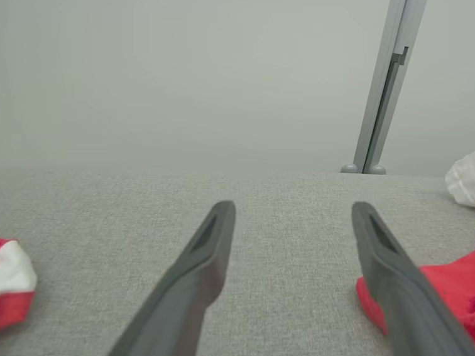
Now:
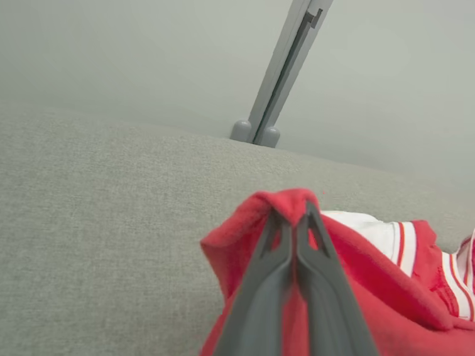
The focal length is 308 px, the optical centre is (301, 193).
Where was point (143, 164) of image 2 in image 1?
[296, 195]
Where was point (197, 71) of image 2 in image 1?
[305, 128]
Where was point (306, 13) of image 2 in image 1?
[393, 54]
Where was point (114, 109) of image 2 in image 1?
[241, 175]
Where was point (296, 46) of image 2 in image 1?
[387, 86]
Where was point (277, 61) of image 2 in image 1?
[373, 103]
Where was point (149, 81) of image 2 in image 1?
[267, 145]
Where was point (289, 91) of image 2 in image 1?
[388, 128]
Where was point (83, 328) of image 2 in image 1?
[296, 320]
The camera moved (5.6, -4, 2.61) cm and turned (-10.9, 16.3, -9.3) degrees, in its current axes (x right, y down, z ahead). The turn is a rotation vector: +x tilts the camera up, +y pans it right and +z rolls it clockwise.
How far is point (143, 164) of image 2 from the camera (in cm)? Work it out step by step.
Same point in image 1: (296, 195)
Lens distortion: small
Corrected for the turn = (296, 195) rotated by (10.9, -16.3, 9.3) degrees = (209, 126)
Shift in x = 209 - 143 = 66 px
Pixels from centre = 209 - 301 = -92 px
Depth = (focal length × move right - pixels from centre × move ahead) / shift = (308 × 5.6 - (-92) × 2.61) / 66 = (1724.8 - (-240.12)) / 66 = 1964.92 / 66 = 29.8 cm
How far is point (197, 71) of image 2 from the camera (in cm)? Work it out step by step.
Same point in image 1: (305, 128)
Lens distortion: small
Corrected for the turn = (305, 128) rotated by (10.9, -16.3, 9.3) degrees = (230, 54)
Shift in x = 230 - 197 = 33 px
Pixels from centre = 230 - 301 = -71 px
Depth = (focal length × move right - pixels from centre × move ahead) / shift = (308 × 5.6 - (-71) × 2.61) / 33 = (1724.8 - (-185.31)) / 33 = 1910.11 / 33 = 57.9 cm
